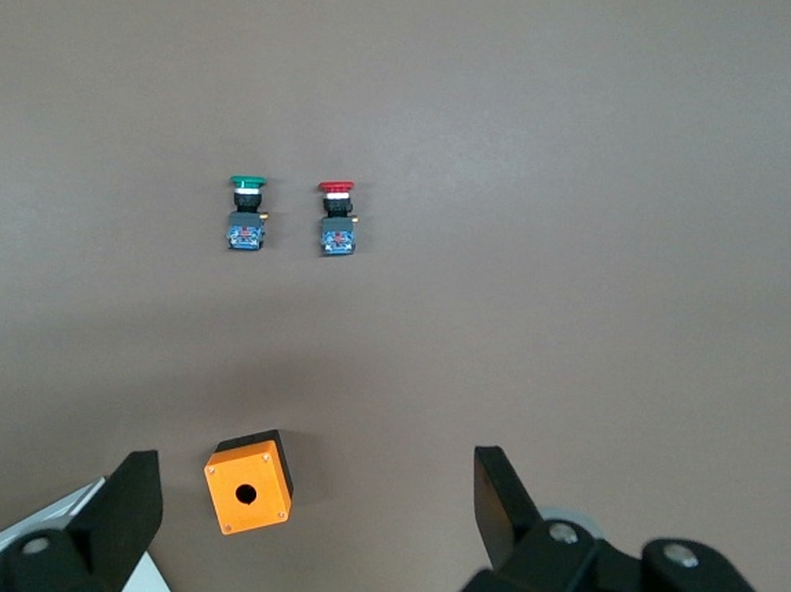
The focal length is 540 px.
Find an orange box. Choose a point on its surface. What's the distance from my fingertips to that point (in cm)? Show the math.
Where the fingertips would meet: pixel (318, 457), depth ≈ 16.4 cm
Orange box: pixel (247, 471), depth ≈ 55.5 cm
Ahead = object depth - fingertip depth = 55.5 - 16.4 = 39.1 cm
Right of the fingertips ≈ -10.0 cm
Down from the fingertips ≈ 15.7 cm
Straight-line distance = sqrt(ahead^2 + right^2 + down^2) = sqrt(39.1^2 + (-10.0)^2 + 15.7^2) = 43.3 cm
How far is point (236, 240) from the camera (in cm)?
56.7
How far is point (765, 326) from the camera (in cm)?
60.0
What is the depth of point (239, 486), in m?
0.557
